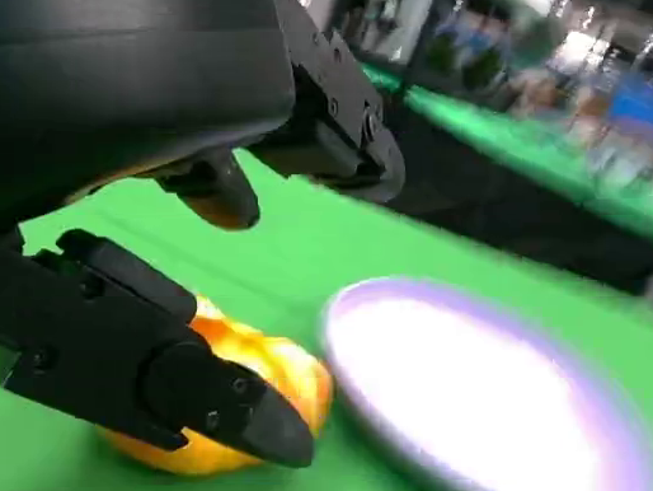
plate position in the image ... (489,421)
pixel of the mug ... Not in the image
